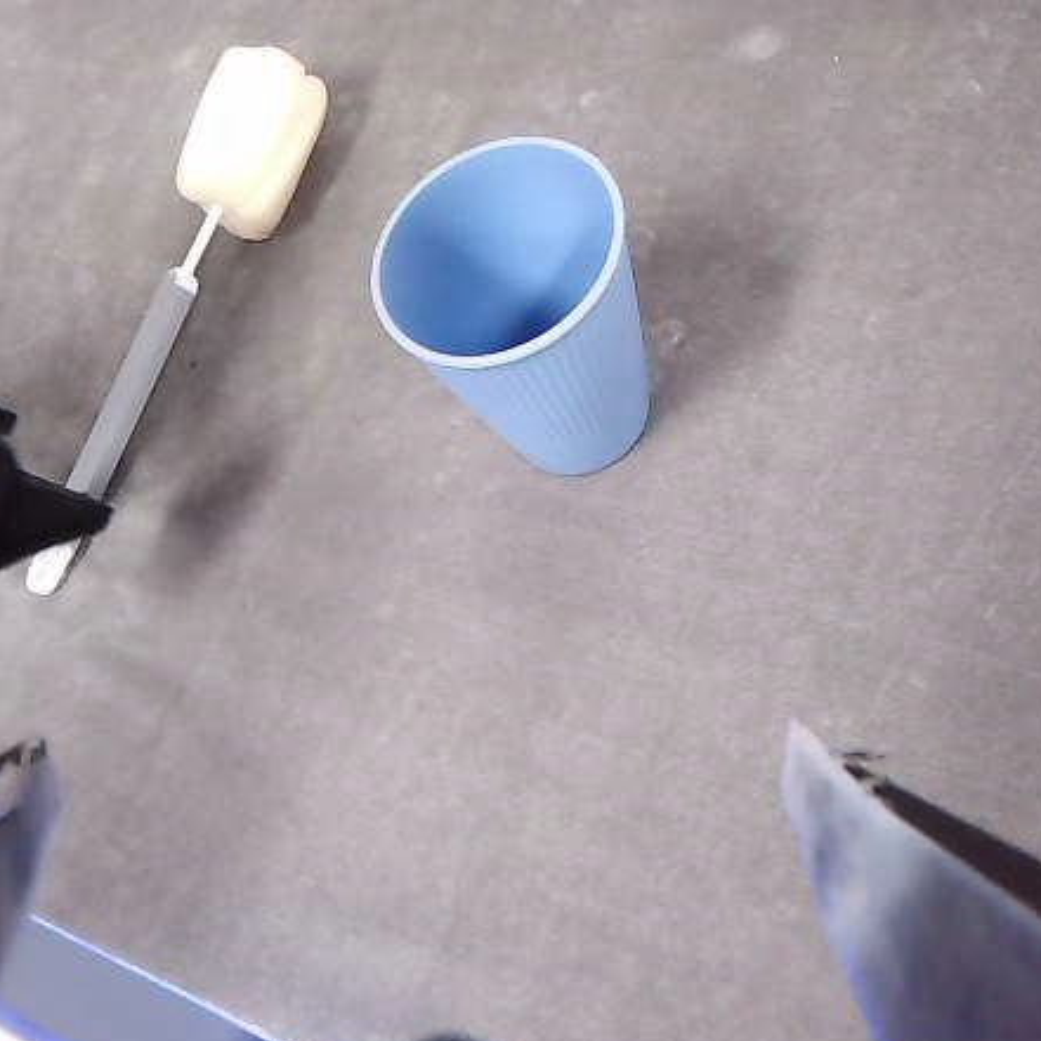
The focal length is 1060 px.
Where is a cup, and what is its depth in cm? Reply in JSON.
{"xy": [518, 305], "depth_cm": 40.8}
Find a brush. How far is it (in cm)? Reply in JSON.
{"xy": [166, 331], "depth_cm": 50.4}
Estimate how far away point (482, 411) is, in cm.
36.0
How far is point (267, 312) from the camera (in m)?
0.501
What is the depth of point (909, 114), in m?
0.411
